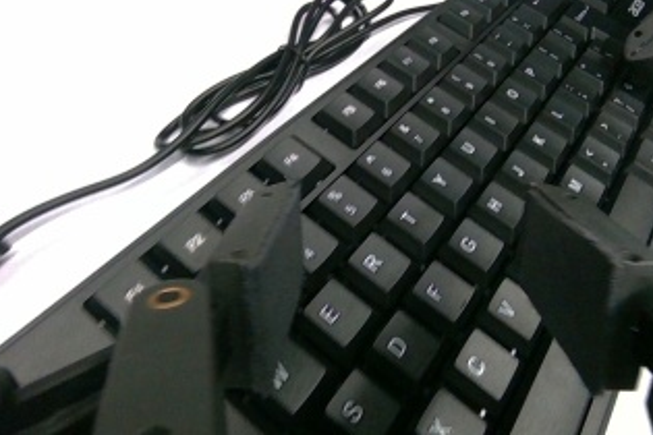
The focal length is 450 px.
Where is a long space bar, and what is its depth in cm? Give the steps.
Position in the image: (558, 398)
Opposite edges: (531, 387), (586, 411)
Span in the image = √((586 − 531)² + (411 − 387)²) = 60 px
Physical span ≈ 1.6 cm
Distance from the camera = focal length × physical span ÷ span in the image = 450 × 1.6 ÷ 60 = 12.0 cm
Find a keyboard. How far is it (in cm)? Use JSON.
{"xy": [496, 104], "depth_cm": 17.6}
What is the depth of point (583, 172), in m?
0.162
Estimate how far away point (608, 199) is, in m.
0.165
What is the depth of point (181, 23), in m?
0.202
